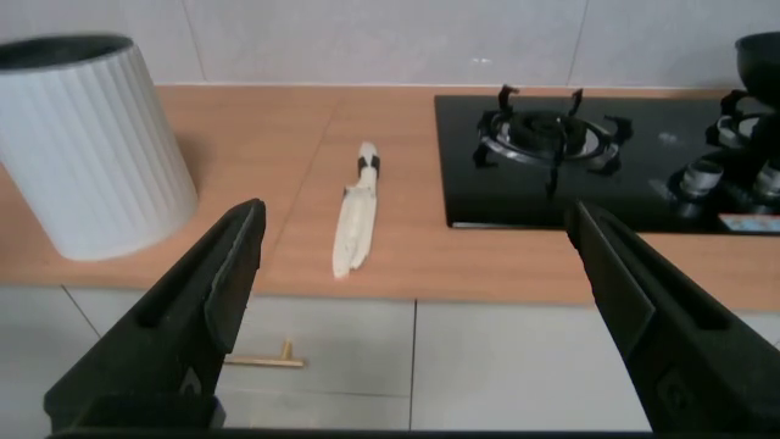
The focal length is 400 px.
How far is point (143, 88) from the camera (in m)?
0.387
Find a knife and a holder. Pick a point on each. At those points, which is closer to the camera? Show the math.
Knife: pixel (357, 210), depth ≈ 46.3 cm
Holder: pixel (90, 139), depth ≈ 34.8 cm
Depths: 34.8 < 46.3
Closer: holder
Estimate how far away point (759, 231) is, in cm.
45.0
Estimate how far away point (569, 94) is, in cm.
79.3
